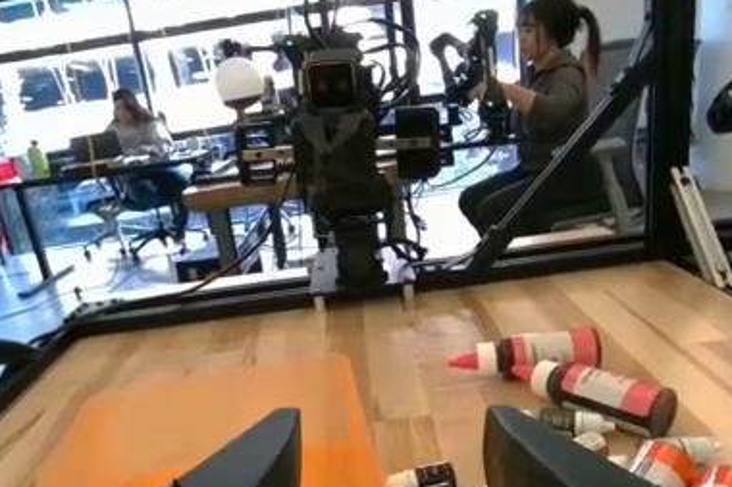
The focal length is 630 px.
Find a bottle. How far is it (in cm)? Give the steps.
Location: (580, 387)
Endpoints: (518, 365), (673, 417)
Size in the image = √((673 − 518)² + (417 − 365)²) = 163 px
Physical size ≈ 12.2 cm
Depth = focal length × physical size / size in the image = 630 × 12.2 / 163 = 47.2 cm
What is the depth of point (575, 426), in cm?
41.7
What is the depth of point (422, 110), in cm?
55.7
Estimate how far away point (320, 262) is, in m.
0.838
